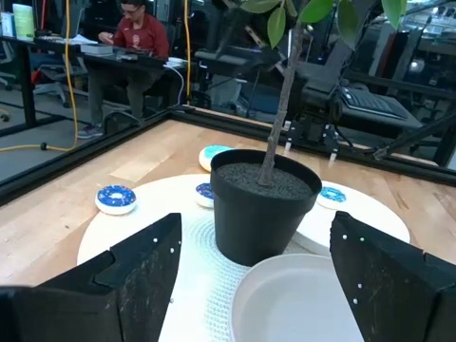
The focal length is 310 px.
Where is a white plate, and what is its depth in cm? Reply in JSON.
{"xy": [289, 305], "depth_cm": 29.6}
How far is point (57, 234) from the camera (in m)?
0.338
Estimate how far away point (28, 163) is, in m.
2.092
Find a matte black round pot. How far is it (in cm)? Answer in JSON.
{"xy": [257, 218], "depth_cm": 30.1}
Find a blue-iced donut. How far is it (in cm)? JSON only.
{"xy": [116, 198], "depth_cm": 38.8}
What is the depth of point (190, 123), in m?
0.786
